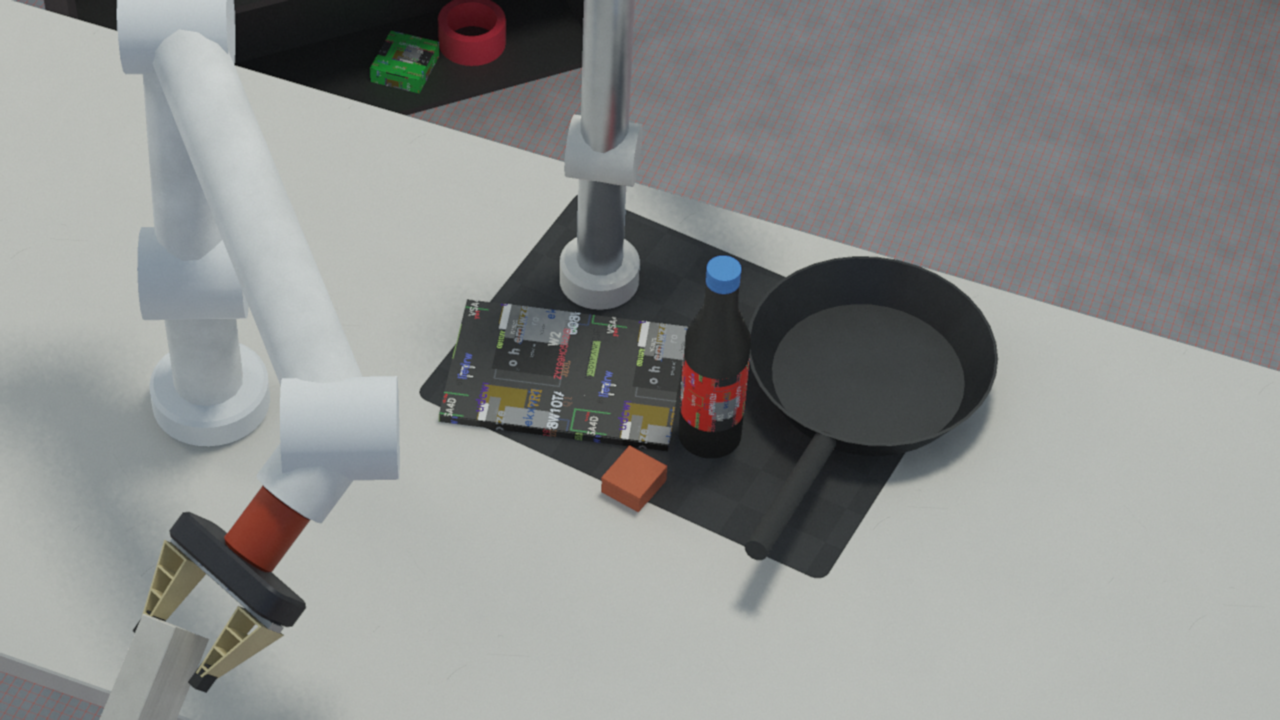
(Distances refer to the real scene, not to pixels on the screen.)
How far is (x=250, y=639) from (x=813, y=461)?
0.594 m

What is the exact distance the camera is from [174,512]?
2474mm

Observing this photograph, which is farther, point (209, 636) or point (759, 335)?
point (759, 335)

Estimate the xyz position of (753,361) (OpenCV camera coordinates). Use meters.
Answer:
(0.108, 0.001, 2.560)

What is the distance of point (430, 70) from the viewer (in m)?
4.058

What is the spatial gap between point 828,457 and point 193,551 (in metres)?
0.665

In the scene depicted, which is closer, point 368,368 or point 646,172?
point 368,368

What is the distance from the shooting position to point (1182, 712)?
93.25 inches

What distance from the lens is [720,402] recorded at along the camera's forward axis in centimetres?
247.4

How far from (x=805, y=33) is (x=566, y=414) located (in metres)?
1.734

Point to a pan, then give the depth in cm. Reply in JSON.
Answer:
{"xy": [865, 365], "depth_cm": 261.3}

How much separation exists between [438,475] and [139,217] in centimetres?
45.1

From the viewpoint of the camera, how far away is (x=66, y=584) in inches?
95.16

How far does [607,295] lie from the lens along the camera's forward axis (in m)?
2.635

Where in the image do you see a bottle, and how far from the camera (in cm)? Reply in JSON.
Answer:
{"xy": [715, 367], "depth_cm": 243.7}

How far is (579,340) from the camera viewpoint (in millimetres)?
2614

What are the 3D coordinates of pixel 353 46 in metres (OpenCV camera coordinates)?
(-0.434, -0.475, 4.093)

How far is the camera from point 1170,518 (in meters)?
2.509

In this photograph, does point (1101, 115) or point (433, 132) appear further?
point (1101, 115)
